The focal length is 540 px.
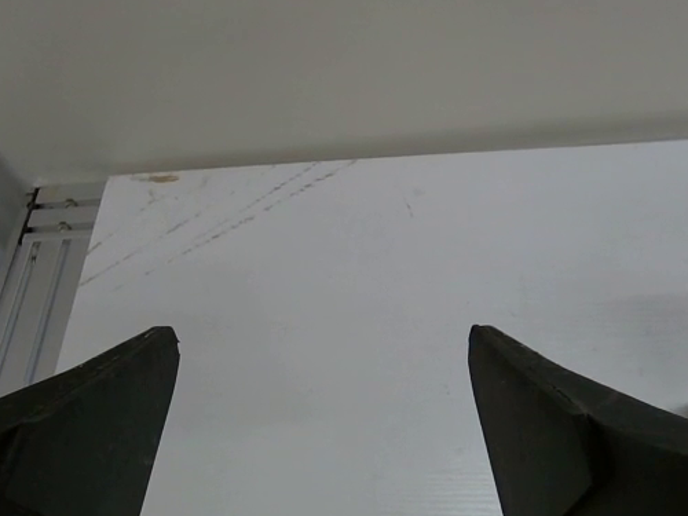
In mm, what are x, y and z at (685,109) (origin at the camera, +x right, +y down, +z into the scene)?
(325, -141, 514)

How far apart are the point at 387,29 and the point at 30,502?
1.347 feet

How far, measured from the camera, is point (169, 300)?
446 millimetres

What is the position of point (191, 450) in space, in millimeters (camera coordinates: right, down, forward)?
(-108, 137, 375)

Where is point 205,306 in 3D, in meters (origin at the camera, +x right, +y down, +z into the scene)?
(-0.114, 0.040, 0.441)

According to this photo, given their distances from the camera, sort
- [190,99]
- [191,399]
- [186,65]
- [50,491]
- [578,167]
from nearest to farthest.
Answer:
[50,491]
[191,399]
[186,65]
[190,99]
[578,167]

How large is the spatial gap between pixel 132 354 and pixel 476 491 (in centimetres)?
30.0

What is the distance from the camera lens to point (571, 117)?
512mm

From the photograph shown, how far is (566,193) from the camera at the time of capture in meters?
0.487

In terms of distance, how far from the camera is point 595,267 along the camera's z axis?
1.450 feet

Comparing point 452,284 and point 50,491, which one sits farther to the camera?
point 452,284

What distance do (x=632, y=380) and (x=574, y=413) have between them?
14.06 inches

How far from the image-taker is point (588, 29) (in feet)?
1.413

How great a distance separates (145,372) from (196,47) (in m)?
0.361

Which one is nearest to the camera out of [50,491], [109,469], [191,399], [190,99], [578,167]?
[50,491]

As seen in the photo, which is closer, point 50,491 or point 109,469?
point 50,491

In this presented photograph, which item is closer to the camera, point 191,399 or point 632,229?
point 191,399

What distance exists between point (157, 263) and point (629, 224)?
16.14 inches

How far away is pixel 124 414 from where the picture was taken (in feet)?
0.370

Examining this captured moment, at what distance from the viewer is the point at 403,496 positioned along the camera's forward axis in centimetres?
35.1

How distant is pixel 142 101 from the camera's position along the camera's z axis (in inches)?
18.35

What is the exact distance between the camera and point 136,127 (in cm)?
49.0

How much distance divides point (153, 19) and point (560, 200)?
367 millimetres
